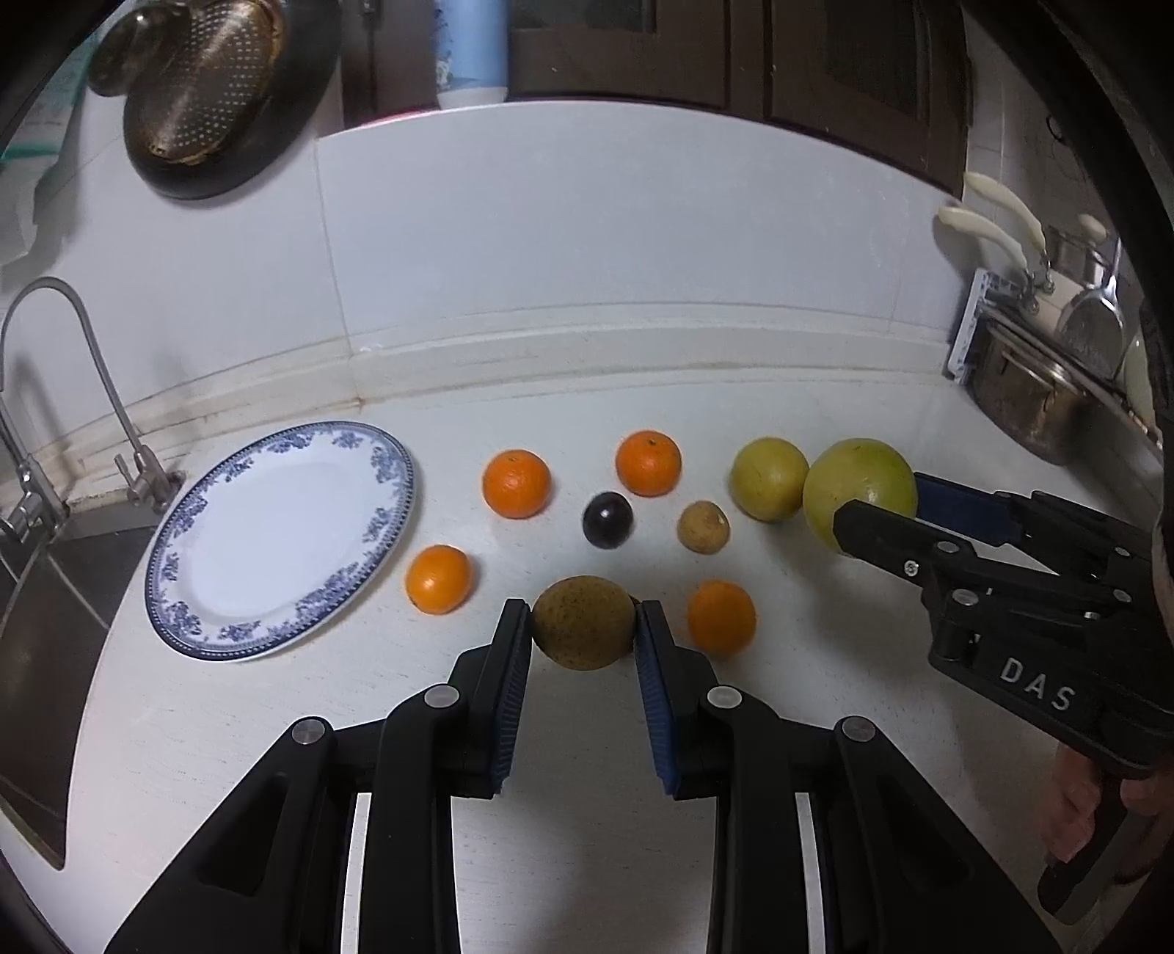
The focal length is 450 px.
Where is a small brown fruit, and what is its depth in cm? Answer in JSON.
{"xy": [704, 525], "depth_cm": 23.1}
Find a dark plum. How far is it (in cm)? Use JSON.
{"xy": [608, 519], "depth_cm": 23.7}
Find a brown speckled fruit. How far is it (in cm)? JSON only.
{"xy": [582, 623], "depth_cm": 10.7}
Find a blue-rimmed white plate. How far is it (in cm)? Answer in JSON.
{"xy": [219, 609], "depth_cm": 20.1}
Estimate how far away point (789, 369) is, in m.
0.42
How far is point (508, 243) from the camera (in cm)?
32.5
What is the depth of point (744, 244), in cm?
35.0
